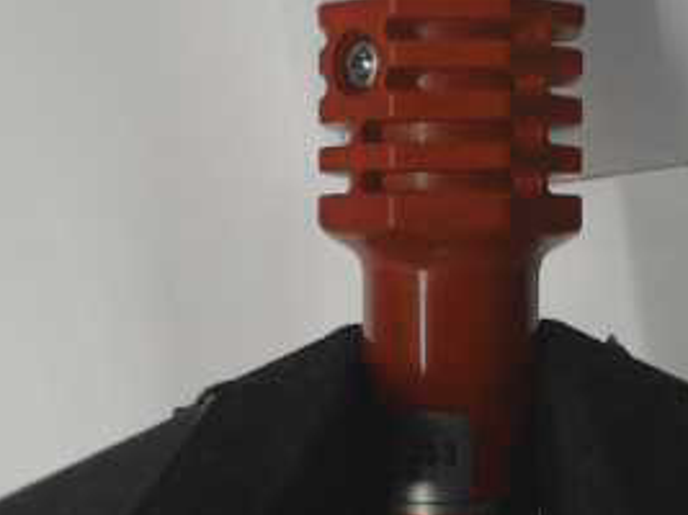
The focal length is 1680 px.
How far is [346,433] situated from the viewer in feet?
0.448

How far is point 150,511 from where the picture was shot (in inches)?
3.89

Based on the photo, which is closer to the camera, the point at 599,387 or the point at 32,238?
the point at 599,387

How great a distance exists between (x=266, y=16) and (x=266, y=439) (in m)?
0.096

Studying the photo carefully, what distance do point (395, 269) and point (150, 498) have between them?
0.172ft

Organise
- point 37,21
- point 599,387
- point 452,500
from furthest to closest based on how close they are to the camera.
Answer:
point 37,21 > point 452,500 > point 599,387

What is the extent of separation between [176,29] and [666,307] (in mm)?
69

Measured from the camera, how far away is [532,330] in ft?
0.499

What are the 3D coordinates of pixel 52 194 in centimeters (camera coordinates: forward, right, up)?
(20.5, -3.5, 0.8)

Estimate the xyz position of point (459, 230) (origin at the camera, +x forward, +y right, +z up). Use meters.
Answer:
(0.145, 0.010, 0.002)

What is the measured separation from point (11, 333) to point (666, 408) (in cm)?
11.1

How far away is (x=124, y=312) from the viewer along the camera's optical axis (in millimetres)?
208

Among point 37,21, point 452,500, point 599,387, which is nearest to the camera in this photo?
point 599,387

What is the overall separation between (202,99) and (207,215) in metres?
0.014

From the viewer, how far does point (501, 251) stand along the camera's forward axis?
5.84 inches

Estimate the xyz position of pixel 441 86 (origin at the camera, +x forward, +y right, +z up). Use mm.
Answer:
(146, 9, 15)

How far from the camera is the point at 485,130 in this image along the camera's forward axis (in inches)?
5.76

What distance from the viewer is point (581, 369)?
13.5 centimetres

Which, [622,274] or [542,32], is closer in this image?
[542,32]

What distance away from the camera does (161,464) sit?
0.355 feet

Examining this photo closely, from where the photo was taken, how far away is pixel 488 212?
0.474ft

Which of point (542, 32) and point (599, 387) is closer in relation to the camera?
point (599, 387)

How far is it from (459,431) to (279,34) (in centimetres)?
7.0
